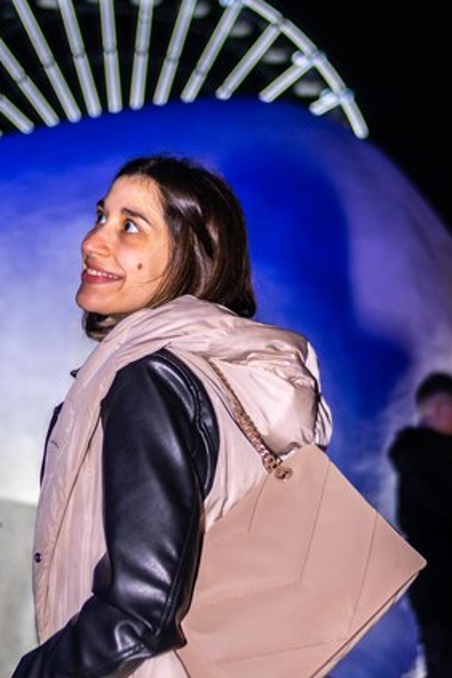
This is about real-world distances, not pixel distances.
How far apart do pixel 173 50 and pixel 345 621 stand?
35.3 feet

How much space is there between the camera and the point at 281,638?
1.45 m

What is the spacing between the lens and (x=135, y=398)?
1.46 meters

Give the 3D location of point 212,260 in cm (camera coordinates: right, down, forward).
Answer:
(-2, -11, 174)

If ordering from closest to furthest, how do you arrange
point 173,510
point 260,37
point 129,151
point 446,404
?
point 173,510, point 446,404, point 129,151, point 260,37

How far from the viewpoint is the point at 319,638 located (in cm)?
146

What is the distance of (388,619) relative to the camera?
18.1 ft

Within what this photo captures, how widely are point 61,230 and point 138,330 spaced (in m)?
4.23

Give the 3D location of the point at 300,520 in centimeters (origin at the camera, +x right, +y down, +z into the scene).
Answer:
(9, 22, 149)

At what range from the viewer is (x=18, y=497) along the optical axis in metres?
5.75

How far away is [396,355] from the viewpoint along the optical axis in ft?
18.1

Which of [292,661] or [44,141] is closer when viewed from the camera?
[292,661]

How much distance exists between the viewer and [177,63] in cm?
1192

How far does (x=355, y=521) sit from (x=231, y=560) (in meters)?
0.16

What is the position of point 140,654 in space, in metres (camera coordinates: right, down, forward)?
(-0.10, 0.36, 1.38)

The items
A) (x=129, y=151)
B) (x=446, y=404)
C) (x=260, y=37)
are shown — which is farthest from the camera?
(x=260, y=37)

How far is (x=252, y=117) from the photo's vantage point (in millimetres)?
5982

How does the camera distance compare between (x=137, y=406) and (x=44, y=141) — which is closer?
(x=137, y=406)

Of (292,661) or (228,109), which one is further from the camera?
(228,109)

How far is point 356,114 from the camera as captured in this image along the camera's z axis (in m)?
11.5

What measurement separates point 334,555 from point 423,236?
456cm

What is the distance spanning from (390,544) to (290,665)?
20 cm

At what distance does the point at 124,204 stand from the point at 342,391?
374 centimetres
